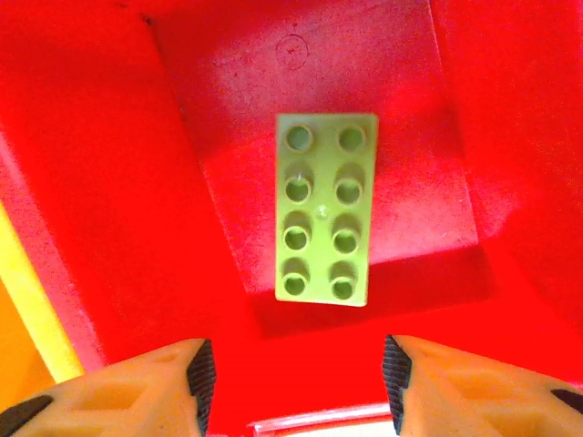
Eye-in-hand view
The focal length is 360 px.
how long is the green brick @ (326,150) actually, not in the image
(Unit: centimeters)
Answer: Approximately 6.3cm.
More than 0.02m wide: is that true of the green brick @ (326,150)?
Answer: Yes.
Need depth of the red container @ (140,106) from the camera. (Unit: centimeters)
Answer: Approximately 11.6cm.
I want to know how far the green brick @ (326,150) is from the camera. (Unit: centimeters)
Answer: Approximately 11.2cm.
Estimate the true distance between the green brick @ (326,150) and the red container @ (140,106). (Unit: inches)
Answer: Approximately 2.5in.
